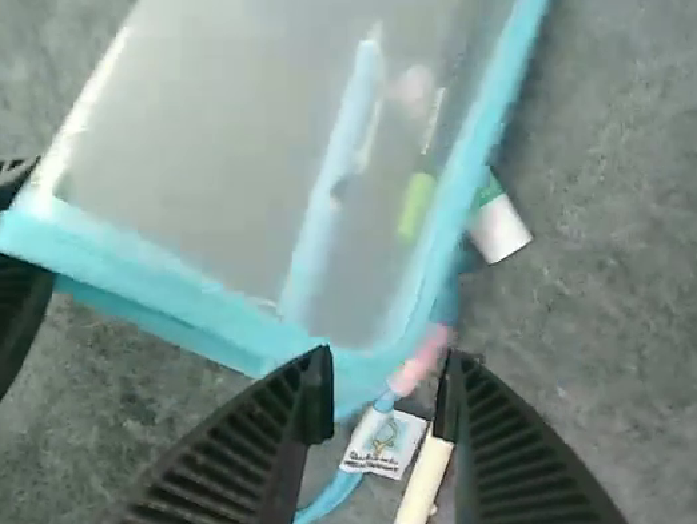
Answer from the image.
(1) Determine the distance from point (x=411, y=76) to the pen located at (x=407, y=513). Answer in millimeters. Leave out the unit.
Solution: 173
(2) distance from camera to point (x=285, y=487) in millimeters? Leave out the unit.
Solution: 101
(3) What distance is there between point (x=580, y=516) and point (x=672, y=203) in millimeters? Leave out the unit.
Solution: 200
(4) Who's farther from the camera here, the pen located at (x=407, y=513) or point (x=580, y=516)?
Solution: pen located at (x=407, y=513)
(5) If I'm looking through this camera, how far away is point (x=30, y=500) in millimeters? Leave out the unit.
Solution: 251
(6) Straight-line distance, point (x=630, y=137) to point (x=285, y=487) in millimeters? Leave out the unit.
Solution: 211
